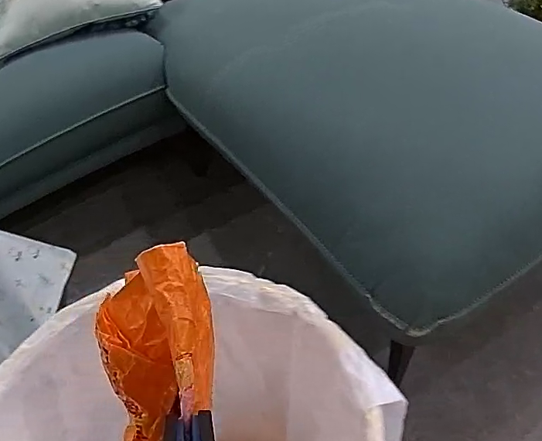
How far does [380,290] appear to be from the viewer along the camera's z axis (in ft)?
1.60

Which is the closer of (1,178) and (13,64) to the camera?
(1,178)

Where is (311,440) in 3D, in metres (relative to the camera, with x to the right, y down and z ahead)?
(0.035, 0.167, 0.343)

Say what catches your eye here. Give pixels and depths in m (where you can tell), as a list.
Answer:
- orange plastic bag (163, 326)
- teal sectional sofa (380, 124): 0.565 m

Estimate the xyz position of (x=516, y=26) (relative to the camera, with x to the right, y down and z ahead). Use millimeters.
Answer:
(474, -385, 779)

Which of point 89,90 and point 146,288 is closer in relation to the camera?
point 146,288

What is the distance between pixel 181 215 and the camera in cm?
111.2

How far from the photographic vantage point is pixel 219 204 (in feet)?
3.69

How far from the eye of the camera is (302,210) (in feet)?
1.95

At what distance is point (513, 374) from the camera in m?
0.72

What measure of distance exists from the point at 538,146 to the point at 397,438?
46.3 centimetres

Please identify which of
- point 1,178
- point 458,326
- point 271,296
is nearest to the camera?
point 271,296

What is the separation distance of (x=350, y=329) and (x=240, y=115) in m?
0.41

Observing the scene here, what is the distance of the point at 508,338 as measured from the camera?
77.3 cm

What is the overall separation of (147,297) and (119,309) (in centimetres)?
1.1

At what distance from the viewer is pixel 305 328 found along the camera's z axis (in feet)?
0.96

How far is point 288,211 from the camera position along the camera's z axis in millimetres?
621

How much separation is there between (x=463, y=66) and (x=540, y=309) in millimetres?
471
